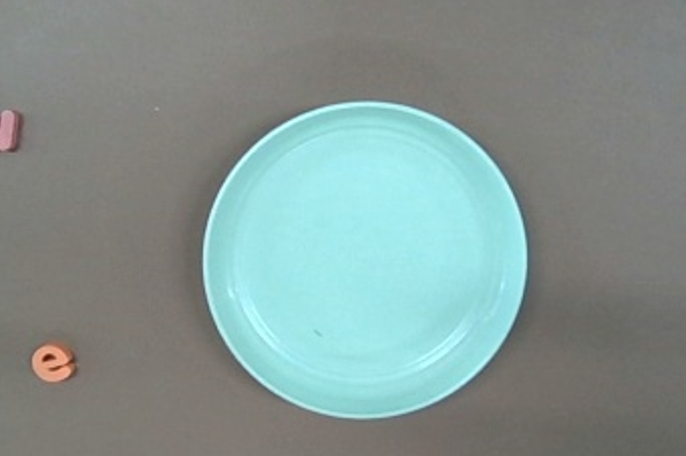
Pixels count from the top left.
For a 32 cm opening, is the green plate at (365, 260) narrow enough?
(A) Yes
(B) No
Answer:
A
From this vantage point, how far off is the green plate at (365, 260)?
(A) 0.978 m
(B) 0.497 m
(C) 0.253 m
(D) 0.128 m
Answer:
B
